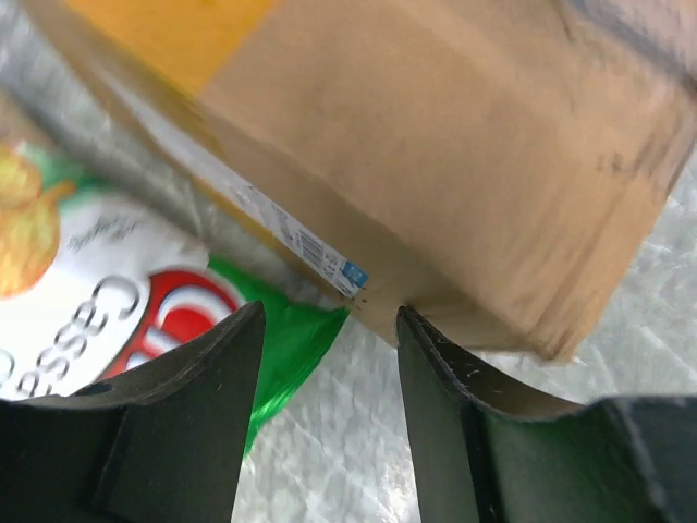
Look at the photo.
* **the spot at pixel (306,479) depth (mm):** 253
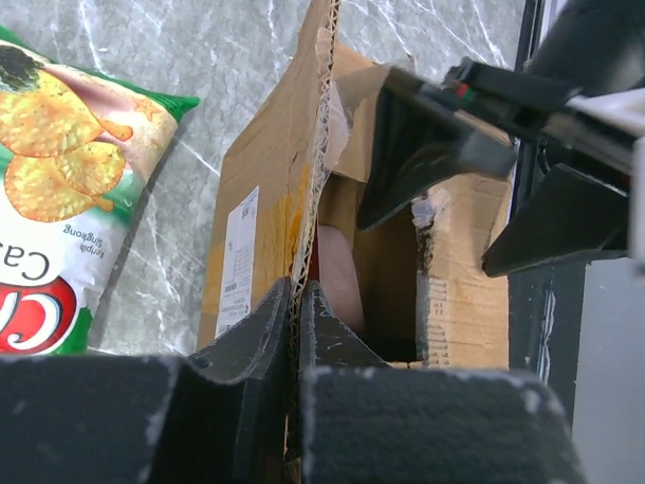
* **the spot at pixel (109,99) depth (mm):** 304
